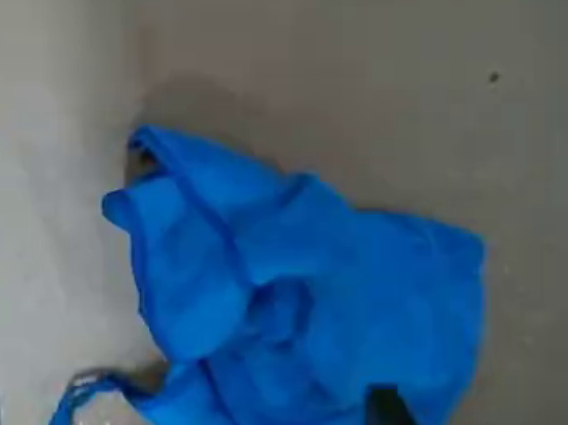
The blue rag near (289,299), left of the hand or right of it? I'm going with right.
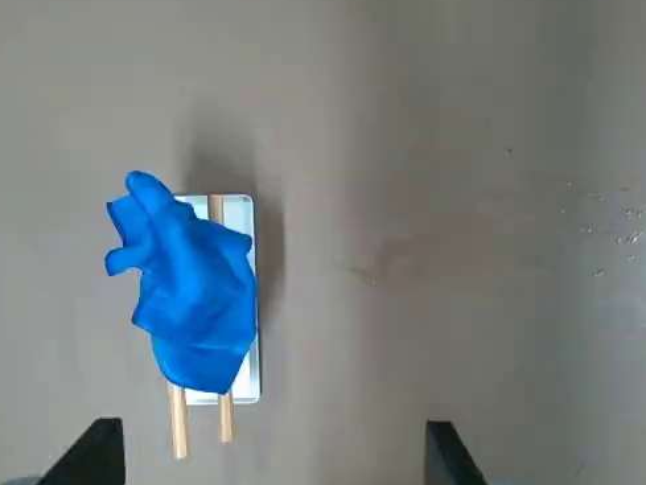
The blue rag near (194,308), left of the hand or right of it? I'm going with left.
